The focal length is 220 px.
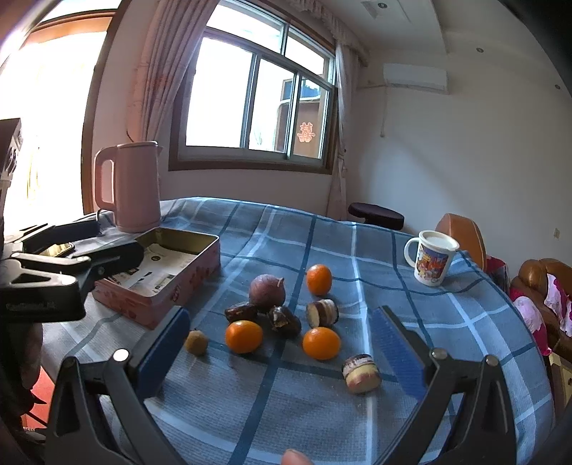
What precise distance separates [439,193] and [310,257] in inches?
90.68

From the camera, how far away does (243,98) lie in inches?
55.71

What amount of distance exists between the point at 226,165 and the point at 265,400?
150.6 cm

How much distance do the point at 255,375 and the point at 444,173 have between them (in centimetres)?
259.1

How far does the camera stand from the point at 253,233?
20.20 inches

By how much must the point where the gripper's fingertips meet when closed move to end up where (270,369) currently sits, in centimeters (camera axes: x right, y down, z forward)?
(-1.0, 8.8, 6.6)

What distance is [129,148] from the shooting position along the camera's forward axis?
39.8 cm

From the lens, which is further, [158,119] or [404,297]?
[158,119]

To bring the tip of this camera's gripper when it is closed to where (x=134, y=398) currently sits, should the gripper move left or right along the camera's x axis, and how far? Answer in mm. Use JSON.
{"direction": "left", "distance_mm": 45}

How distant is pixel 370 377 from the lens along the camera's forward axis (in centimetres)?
16.0

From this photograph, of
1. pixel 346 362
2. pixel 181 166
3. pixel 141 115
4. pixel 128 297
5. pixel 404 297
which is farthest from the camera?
pixel 181 166

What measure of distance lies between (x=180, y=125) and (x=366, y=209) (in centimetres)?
188.6

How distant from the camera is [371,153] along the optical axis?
2.347m

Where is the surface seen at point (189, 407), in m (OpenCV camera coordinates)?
(-0.077, 0.140, 0.139)

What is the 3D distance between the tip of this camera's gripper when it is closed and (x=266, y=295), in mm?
131

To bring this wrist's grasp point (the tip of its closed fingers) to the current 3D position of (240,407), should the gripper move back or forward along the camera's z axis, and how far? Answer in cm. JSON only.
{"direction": "forward", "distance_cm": 2.1}

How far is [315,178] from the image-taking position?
2281 mm

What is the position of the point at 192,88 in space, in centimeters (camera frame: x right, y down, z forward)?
(-57.2, -103.2, 109.3)

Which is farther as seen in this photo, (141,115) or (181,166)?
(181,166)

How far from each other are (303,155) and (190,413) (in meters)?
2.392

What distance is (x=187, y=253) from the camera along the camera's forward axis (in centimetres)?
40.8

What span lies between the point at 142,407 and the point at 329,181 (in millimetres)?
2648

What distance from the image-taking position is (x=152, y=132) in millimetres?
894

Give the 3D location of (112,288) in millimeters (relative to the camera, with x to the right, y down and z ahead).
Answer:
(-205, 54, 209)

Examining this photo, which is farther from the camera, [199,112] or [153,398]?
[199,112]

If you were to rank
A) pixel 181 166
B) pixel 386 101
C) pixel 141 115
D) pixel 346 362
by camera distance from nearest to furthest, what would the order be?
pixel 346 362
pixel 141 115
pixel 181 166
pixel 386 101

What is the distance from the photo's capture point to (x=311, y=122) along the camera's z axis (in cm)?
214.6
